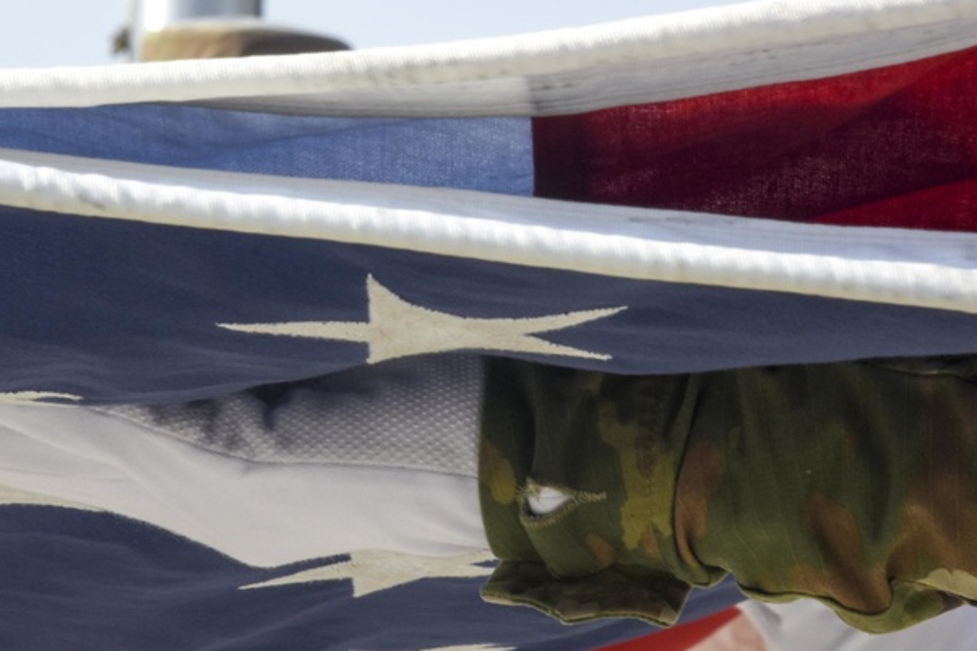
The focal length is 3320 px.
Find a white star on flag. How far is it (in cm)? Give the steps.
Pixel: (437, 328)
Edges: (219, 325), (619, 312)
Apparent size = √((619 − 219)² + (325 − 312)²) = 400 px
Real size ≈ 13.0 cm
Distance = focal length × real size / apparent size = 3320 × 13.0 / 400 = 107.9 cm
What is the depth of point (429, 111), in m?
1.07
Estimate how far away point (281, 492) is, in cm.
116.4
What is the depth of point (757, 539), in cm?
110.6
